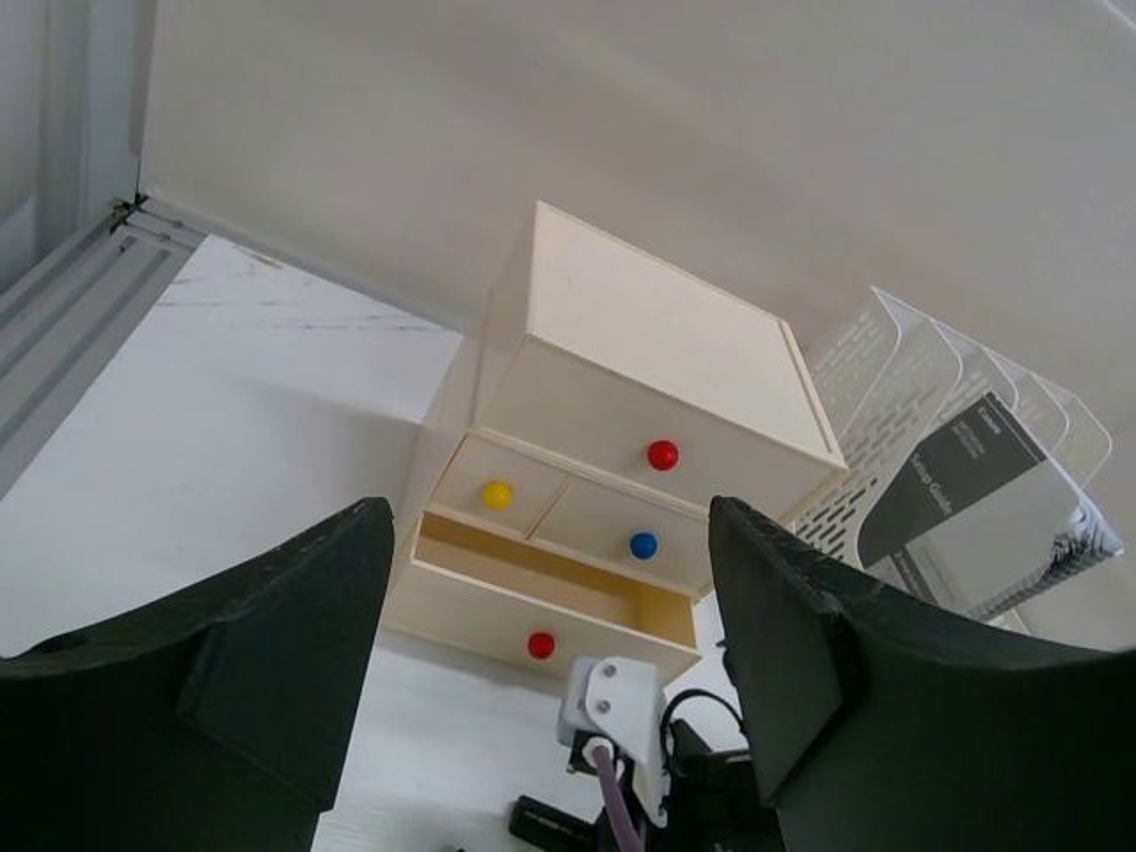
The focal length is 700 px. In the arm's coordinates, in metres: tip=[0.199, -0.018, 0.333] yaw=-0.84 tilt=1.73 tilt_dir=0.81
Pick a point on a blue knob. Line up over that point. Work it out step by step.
Blue knob: at (645, 545)
Where the gripper would land: below the picture
Error right in the picture ≈ 0.170 m
Error up in the picture ≈ 0.213 m
Picture right, in the arm's axes = (cos(yaw), sin(yaw)) = (cos(-0.84), sin(-0.84)) = (0.667, -0.745)
Picture up, in the arm's axes = (-sin(yaw), cos(yaw)) = (0.745, 0.667)
Move = error right × picture right + error up × picture up = 0.170 × (0.667, -0.745) + 0.213 × (0.745, 0.667) = (0.272, 0.015) m
Target = tip + move = (0.199, -0.018) + (0.272, 0.015) = (0.471, -0.003) m
Length of the move = √(0.272² + 0.015²) = 0.272 m
Lined up already (within 0.02 m)? 0.272 ≥ 0.02, so no
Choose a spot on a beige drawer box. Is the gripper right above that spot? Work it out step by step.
Beige drawer box: at (474, 590)
Where the gripper would land: below the picture
Error right in the picture ≈ 0.069 m
Error up in the picture ≈ 0.174 m
Picture right, in the arm's axes = (cos(yaw), sin(yaw)) = (cos(-0.84), sin(-0.84)) = (0.667, -0.745)
Picture up, in the arm's axes = (-sin(yaw), cos(yaw)) = (0.745, 0.667)
Move = error right × picture right + error up × picture up = 0.069 × (0.667, -0.745) + 0.174 × (0.745, 0.667) = (0.176, 0.065) m
Target = tip + move = (0.199, -0.018) + (0.176, 0.065) = (0.375, 0.047) m
Length of the move = √(0.176² + 0.065²) = 0.188 m
Lined up (within 0.02 m)? 0.188 ≥ 0.02, so no
